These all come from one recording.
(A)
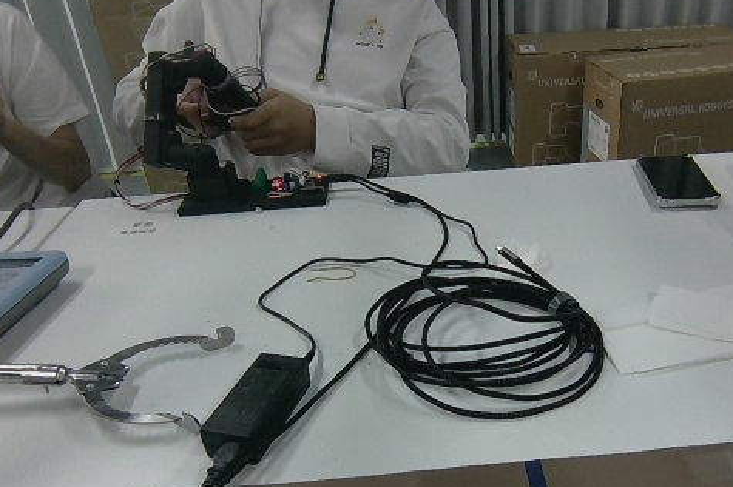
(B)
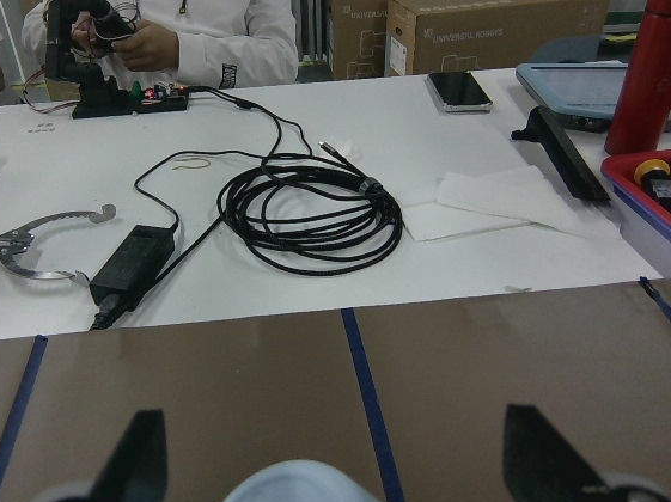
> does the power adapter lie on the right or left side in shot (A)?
left
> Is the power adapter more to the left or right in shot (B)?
left
